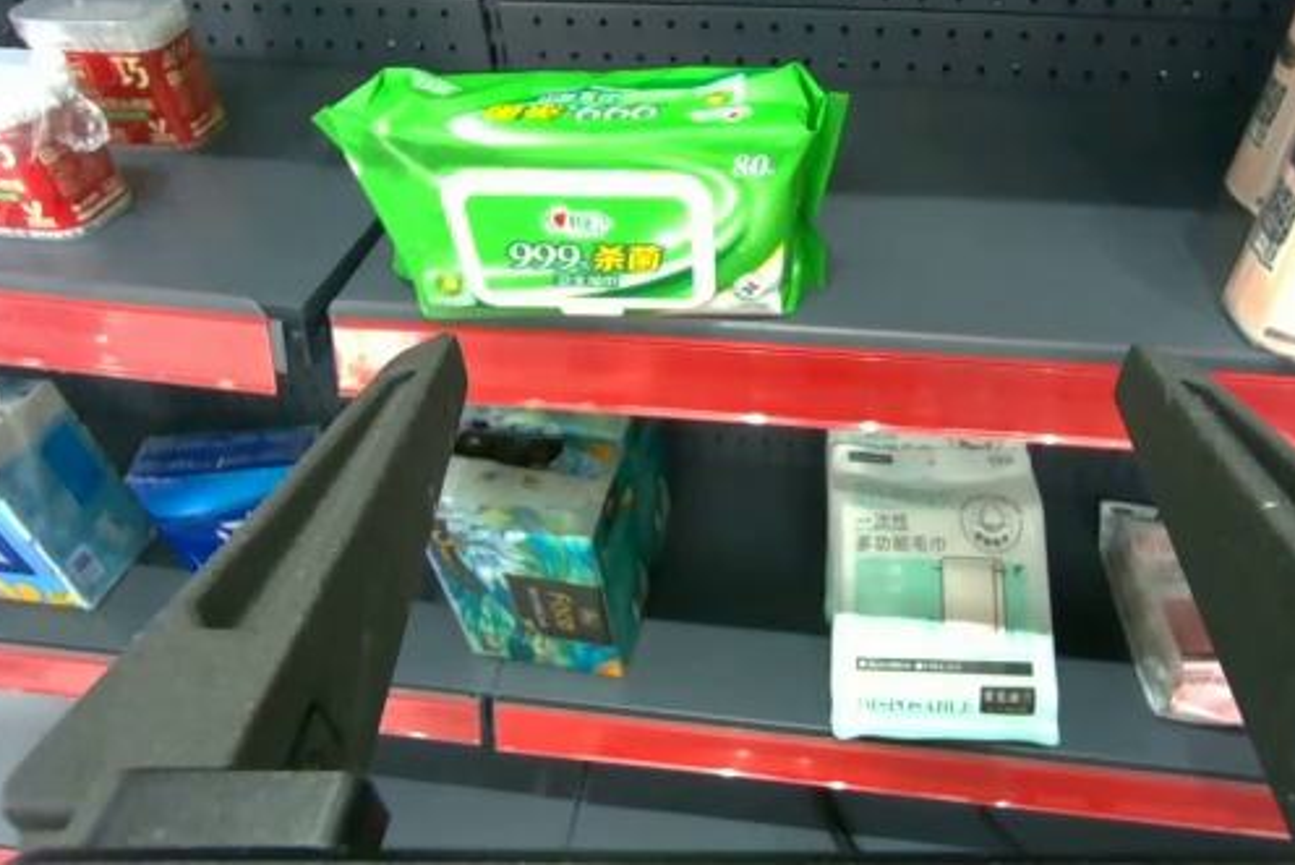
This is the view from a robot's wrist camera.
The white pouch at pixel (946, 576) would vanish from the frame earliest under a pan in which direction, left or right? left
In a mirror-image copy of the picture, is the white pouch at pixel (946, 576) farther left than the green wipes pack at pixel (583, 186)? yes
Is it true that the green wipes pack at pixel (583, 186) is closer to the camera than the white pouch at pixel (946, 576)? yes
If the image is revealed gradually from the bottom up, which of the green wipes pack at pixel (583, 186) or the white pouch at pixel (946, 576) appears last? the green wipes pack
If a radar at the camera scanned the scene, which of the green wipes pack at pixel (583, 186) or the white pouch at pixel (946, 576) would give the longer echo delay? the white pouch
